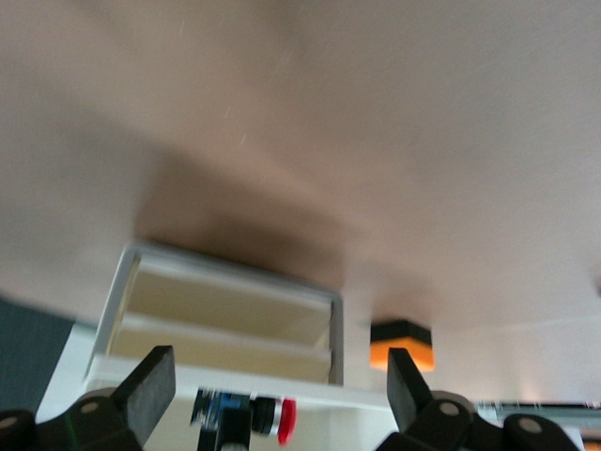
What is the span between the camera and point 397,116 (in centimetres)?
23.3

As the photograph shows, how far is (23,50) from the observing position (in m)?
0.218

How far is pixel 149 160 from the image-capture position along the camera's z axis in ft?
0.971

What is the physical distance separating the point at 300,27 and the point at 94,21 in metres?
0.113

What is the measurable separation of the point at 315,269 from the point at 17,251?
0.404 metres

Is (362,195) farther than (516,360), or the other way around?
(516,360)

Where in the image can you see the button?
(287, 422)

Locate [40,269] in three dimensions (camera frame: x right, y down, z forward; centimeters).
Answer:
(-39.1, 5.9, 53.7)

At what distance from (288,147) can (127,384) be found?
193mm

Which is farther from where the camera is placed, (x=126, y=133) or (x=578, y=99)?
(x=126, y=133)

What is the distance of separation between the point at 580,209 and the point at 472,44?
0.633ft

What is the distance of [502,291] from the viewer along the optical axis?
44.8 cm

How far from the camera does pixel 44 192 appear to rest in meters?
0.353

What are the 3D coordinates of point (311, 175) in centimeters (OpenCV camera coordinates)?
(0.6, -4.3, 29.2)

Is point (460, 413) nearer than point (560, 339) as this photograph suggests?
Yes

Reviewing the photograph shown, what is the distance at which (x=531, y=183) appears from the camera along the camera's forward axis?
0.274 meters

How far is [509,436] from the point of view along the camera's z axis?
9.5 cm

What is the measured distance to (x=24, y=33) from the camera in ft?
0.684
